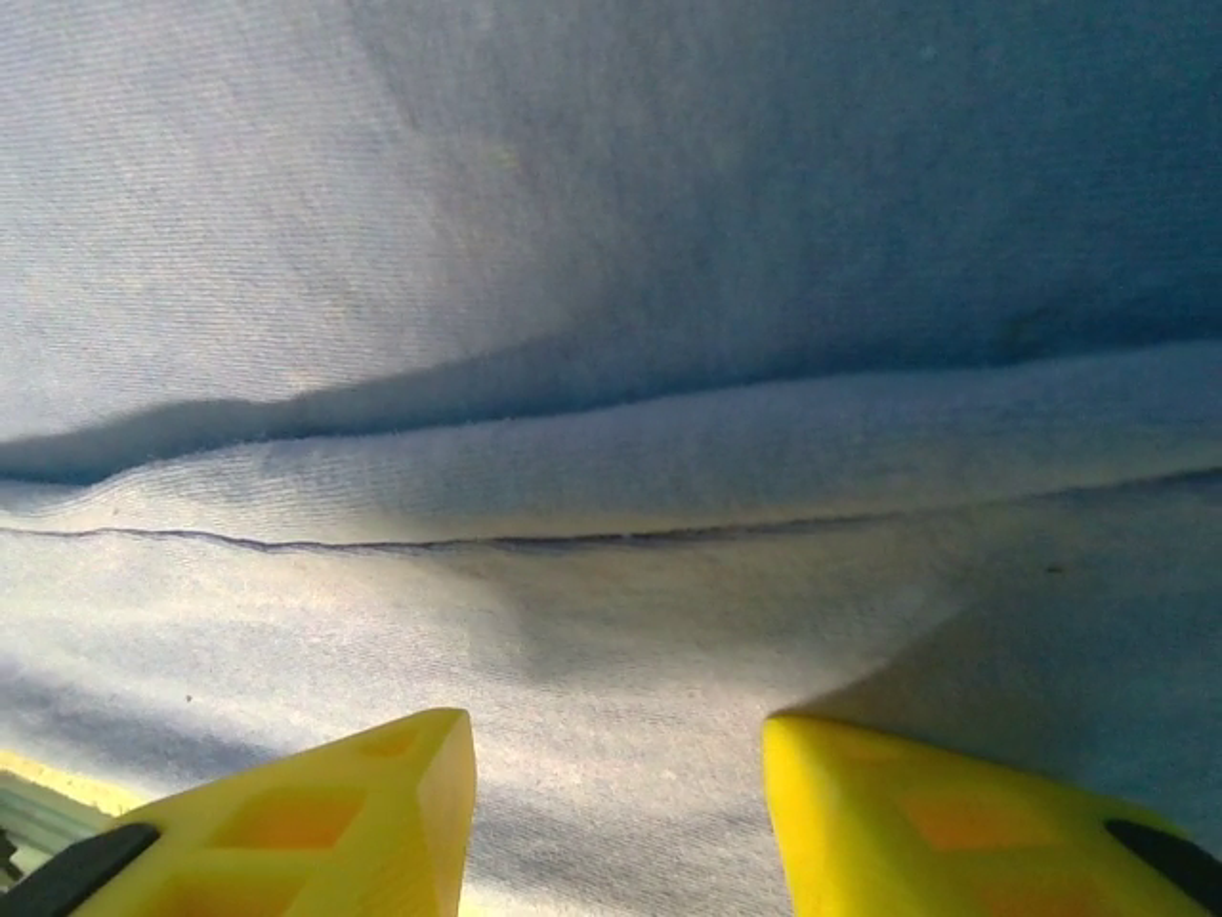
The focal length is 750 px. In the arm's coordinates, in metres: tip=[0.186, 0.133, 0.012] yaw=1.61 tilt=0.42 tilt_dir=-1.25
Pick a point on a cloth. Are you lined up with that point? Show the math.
Cloth: at (625, 383)
Spot straight below the gripper: (640, 712)
Offset right in the image ≈ -0.002 m
Offset up in the image ≈ 0.046 m
Image right, in the arm's axes = (cos(yaw), sin(yaw)) = (cos(1.61), sin(1.61)) = (-0.039, 0.999)
Image up, in the arm's axes = (-sin(yaw), cos(yaw)) = (-0.999, -0.039)
Move = offset right × image right + offset up × image up = -0.002 × (-0.039, 0.999) + 0.046 × (-0.999, -0.039) = (-0.046, -0.004) m
New position = tip + move = (0.186, 0.133) + (-0.046, -0.004) = (0.140, 0.129) m
Distance to move = √((-0.046)² + (-0.004)²) = 0.046 m
Lined up (within 0.02 m)? 0.046 ≥ 0.02, so no
